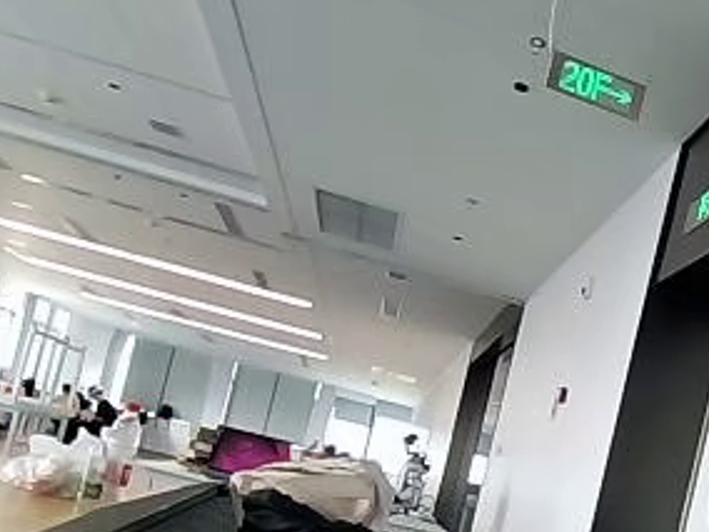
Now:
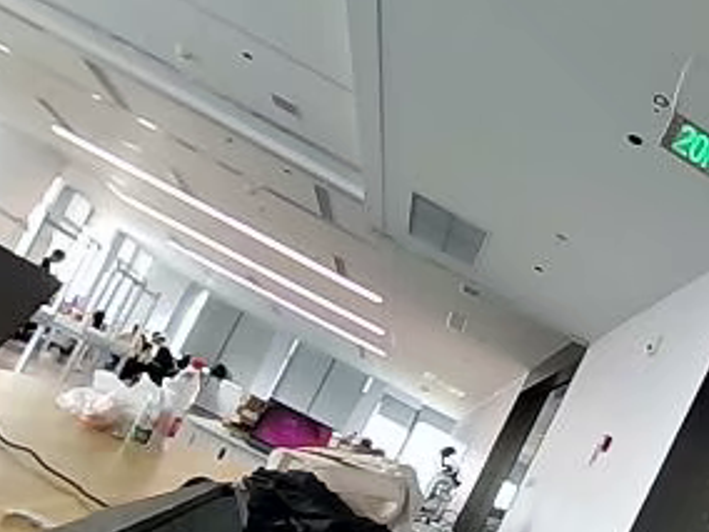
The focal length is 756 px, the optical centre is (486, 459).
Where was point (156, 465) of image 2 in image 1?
hidden
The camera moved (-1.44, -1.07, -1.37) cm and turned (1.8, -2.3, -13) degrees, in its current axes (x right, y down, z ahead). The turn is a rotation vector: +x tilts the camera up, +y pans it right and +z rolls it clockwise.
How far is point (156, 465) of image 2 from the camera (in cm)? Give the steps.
Same point in image 1: hidden, so can't triangulate
Depth ~ 130.5 cm
